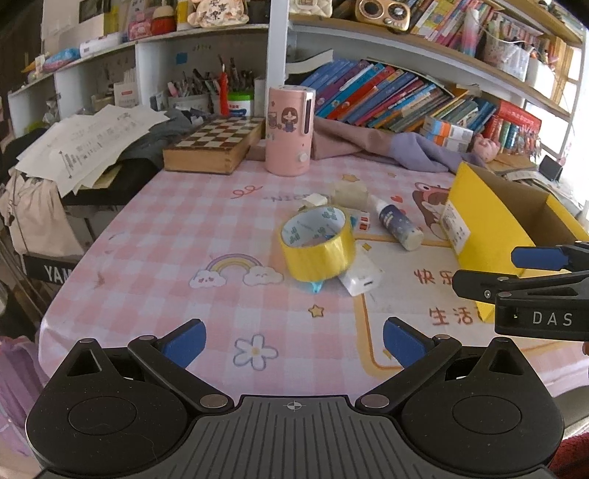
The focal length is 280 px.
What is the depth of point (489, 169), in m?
0.605
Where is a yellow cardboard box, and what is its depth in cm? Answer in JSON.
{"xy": [491, 215], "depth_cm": 28.3}
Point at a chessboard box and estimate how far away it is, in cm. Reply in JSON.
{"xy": [217, 147], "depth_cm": 47.8}
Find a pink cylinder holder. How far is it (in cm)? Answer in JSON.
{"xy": [291, 104], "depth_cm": 41.4}
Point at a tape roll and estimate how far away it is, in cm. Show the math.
Location: (316, 258)
Edges: (284, 254), (352, 234)
Apparent size = sqrt((352 - 284)^2 + (254 - 234)^2) = 71 px
True size ≈ 7.5 cm
Depth = focal length * true size / apparent size = 280 * 7.5 / 71 = 29.6 cm
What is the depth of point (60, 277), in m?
0.785
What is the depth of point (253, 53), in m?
0.730
